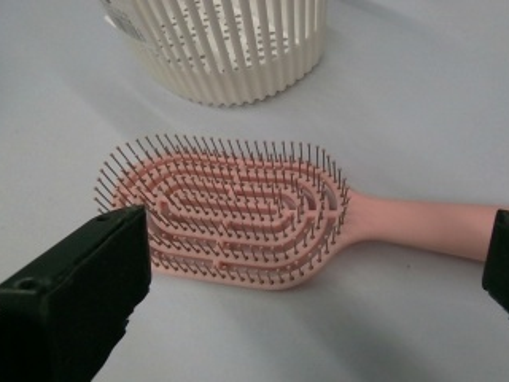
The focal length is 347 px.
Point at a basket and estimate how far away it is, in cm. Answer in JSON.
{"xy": [223, 48], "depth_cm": 17.8}
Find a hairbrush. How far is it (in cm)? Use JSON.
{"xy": [247, 218], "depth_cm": 17.0}
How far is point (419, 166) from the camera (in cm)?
18.7
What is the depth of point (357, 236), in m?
0.15
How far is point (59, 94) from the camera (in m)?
0.25
